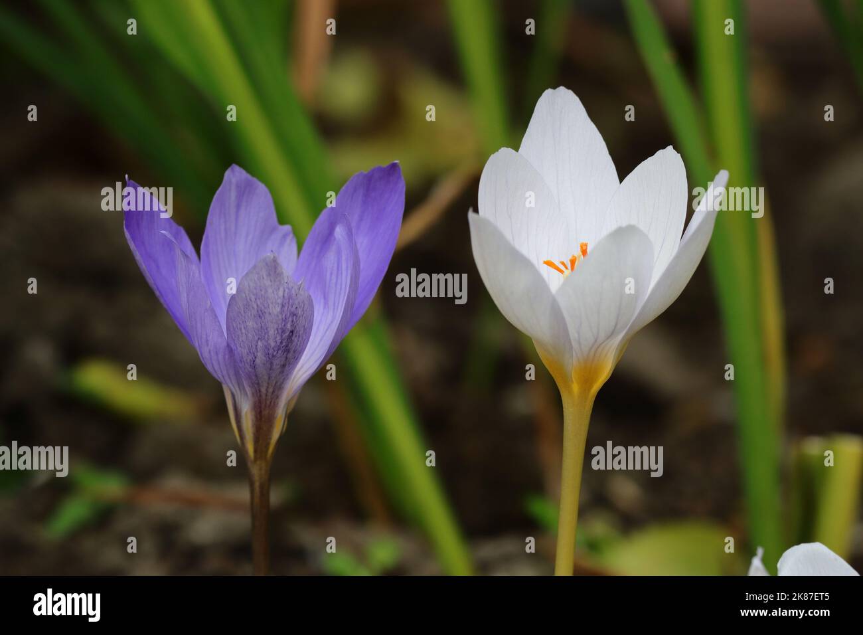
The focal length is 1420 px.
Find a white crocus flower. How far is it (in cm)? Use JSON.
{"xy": [583, 258], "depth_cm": 24.7}
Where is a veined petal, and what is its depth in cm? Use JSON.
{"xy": [326, 289], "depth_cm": 24.3}
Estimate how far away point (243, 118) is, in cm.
35.6
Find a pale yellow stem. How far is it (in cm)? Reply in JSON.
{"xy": [571, 471], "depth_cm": 23.2}
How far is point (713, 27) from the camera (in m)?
0.342
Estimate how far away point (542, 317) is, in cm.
23.0
